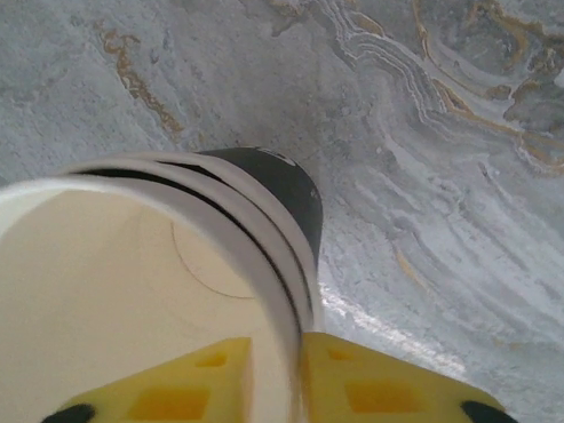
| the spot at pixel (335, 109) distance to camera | 209 mm |
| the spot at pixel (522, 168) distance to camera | 200 mm |
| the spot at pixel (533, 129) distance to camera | 194 mm |
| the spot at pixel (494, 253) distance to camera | 212 mm |
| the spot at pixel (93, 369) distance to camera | 132 mm |
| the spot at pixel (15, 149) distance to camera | 251 mm |
